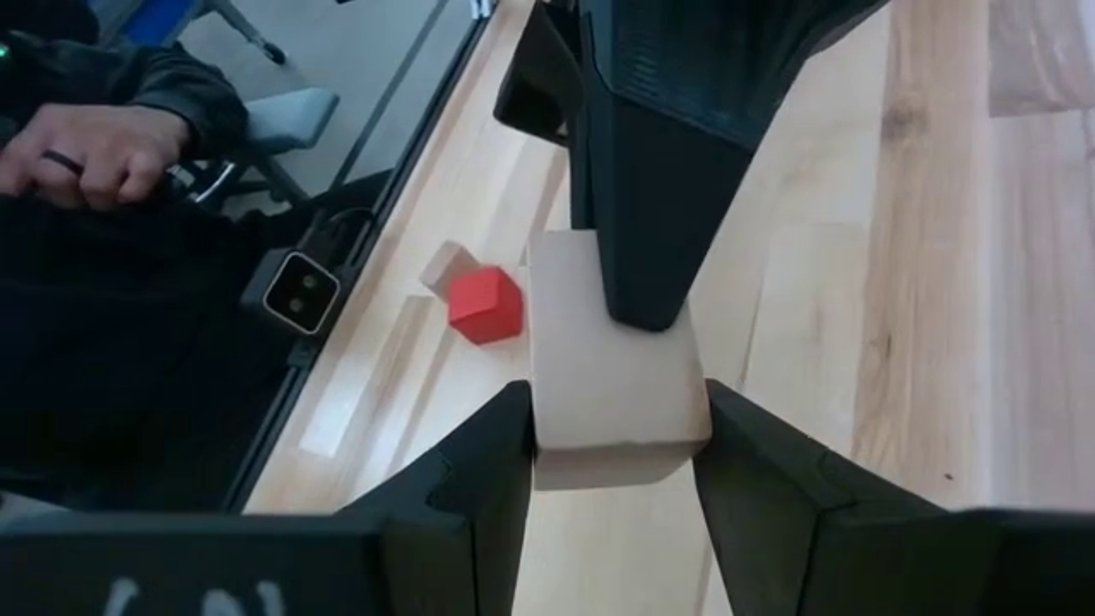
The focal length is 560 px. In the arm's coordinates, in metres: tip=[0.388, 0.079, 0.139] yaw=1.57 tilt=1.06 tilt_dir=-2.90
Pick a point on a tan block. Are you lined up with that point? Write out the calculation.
Tan block: at (618, 385)
Going straight down, the gripper lands at: (609, 406)
Offset right in the image ≈ 0.006 m
Offset up in the image ≈ -0.004 m
Image right, in the arm's axes = (cos(yaw), sin(yaw)) = (cos(1.57), sin(1.57)) = (0.001, 1.000)
Image up, in the arm's axes = (-sin(yaw), cos(yaw)) = (-1.000, 0.001)
Move = offset right × image right + offset up × image up = 0.006 × (0.001, 1.000) + (-0.004) × (-1.000, 0.001) = (0.004, 0.006) m
Goal = tip + move = (0.388, 0.079) + (0.004, 0.006) = (0.392, 0.085) m
Distance to move = √(0.004² + 0.006²) = 0.007 m
Lined up (within 0.02 m)? 0.007 < 0.02, so yes
